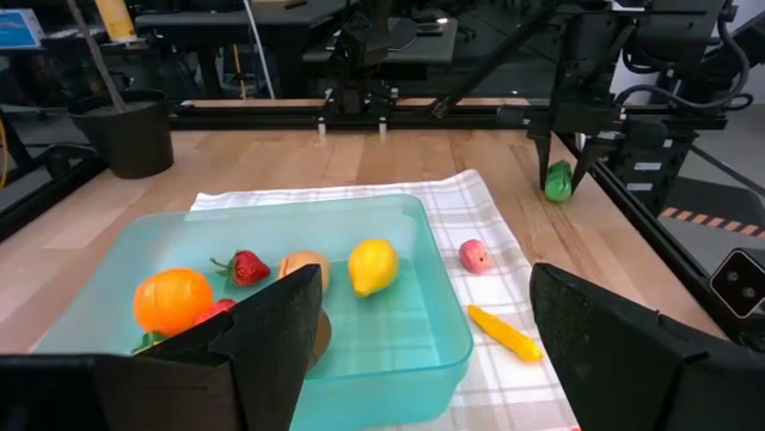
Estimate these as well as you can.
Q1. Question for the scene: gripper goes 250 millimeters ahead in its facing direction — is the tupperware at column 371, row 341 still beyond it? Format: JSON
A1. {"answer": false}

